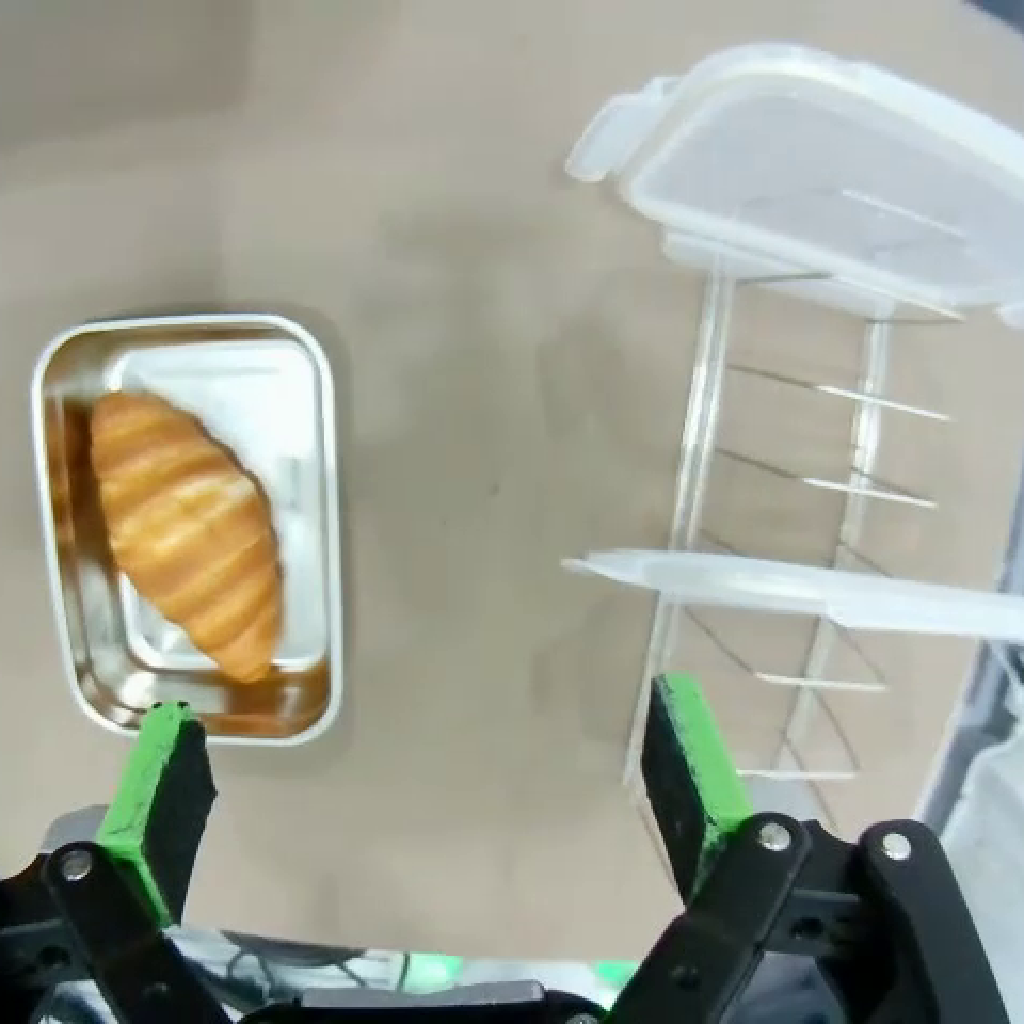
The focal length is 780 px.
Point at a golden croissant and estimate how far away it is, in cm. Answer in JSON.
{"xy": [186, 513], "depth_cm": 32.1}
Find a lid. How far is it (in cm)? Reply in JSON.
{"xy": [792, 161], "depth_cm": 21.6}
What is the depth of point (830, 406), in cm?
34.0
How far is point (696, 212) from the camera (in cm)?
28.6
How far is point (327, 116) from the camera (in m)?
0.314
